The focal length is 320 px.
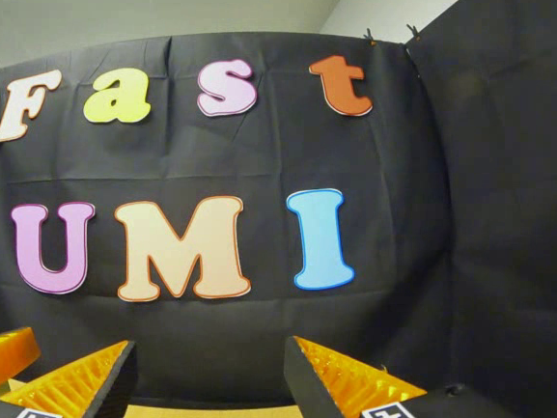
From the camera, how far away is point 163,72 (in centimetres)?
93.0

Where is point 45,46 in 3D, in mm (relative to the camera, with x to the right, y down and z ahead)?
(-1868, -1685, 1862)

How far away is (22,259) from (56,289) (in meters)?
0.15

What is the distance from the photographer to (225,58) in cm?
98.4

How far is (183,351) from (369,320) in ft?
1.58

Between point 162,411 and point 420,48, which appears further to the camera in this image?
point 420,48

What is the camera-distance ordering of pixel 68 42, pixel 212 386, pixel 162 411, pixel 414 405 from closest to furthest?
pixel 414 405
pixel 162 411
pixel 212 386
pixel 68 42

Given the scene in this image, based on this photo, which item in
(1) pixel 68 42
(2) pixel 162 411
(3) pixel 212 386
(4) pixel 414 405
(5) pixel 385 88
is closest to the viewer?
(4) pixel 414 405

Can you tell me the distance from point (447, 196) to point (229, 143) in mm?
686

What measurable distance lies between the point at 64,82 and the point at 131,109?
0.37 m

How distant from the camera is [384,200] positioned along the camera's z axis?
2.785ft

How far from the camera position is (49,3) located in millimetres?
1411

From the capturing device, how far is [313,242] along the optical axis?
788mm

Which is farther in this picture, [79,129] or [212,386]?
[79,129]

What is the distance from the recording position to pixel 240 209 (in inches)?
31.32

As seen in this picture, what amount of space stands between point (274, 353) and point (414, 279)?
43.6cm

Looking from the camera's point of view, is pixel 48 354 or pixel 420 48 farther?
pixel 420 48

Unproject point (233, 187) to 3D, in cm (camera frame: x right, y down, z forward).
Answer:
(-11.5, -6.4, 81.3)

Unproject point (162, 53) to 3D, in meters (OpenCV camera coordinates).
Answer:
(-0.375, -0.645, 0.964)

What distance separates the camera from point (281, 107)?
909mm

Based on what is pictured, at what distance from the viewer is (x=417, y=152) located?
917 millimetres

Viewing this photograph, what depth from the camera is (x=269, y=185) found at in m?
0.82

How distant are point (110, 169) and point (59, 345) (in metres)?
0.59
